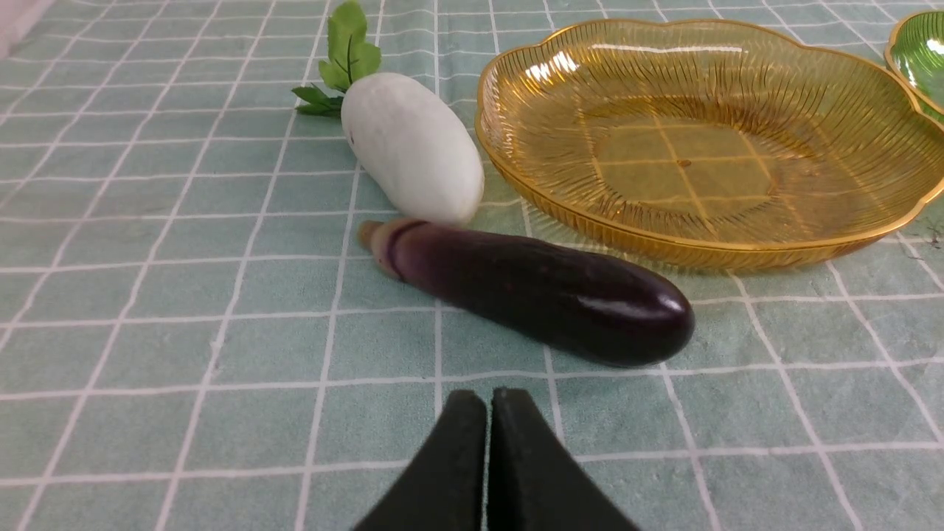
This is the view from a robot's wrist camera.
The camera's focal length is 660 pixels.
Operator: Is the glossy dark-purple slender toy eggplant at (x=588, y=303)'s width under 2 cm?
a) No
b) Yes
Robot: a)
